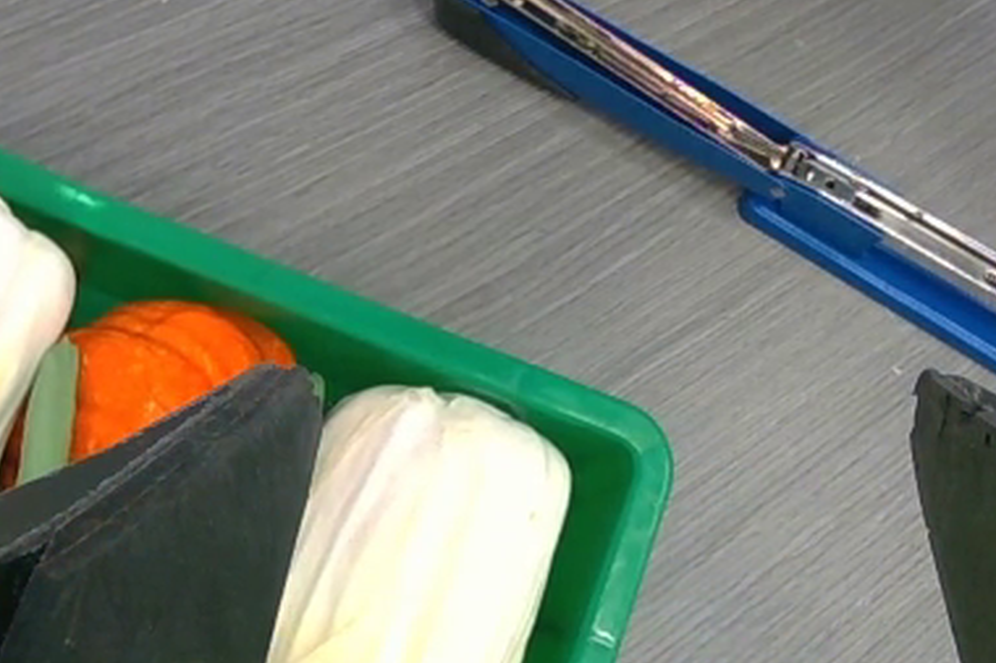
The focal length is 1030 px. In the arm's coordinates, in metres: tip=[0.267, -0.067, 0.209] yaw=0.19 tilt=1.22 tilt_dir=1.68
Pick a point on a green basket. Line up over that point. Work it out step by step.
Green basket: at (127, 252)
Where the gripper would land: (500, 492)
Error right in the image ≈ -0.099 m
Error up in the image ≈ 0.060 m
Image right, in the arm's axes = (cos(yaw), sin(yaw)) = (cos(0.19), sin(0.19)) = (0.982, 0.189)
Image up, in the arm's axes = (-sin(yaw), cos(yaw)) = (-0.189, 0.982)
Move = error right × image right + error up × image up = -0.099 × (0.982, 0.189) + 0.060 × (-0.189, 0.982) = (-0.109, 0.040) m
Goal = tip + move = (0.267, -0.067) + (-0.109, 0.040) = (0.158, -0.027) m
Length of the move = √((-0.109)² + 0.040²) = 0.116 m
Lined up to begin with (within 0.02 m)? 0.116 ≥ 0.02, so no
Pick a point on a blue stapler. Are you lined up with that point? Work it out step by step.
Blue stapler: at (832, 213)
Where the gripper would land: (500, 492)
Error right in the image ≈ 0.122 m
Error up in the image ≈ 0.109 m
Image right, in the arm's axes = (cos(yaw), sin(yaw)) = (cos(0.19), sin(0.19)) = (0.982, 0.189)
Image up, in the arm's axes = (-sin(yaw), cos(yaw)) = (-0.189, 0.982)
Move = error right × image right + error up × image up = 0.122 × (0.982, 0.189) + 0.109 × (-0.189, 0.982) = (0.099, 0.130) m
Goal = tip + move = (0.267, -0.067) + (0.099, 0.130) = (0.366, 0.063) m
Length of the move = √(0.099² + 0.130²) = 0.163 m
Lined up (within 0.02 m)? 0.163 ≥ 0.02, so no
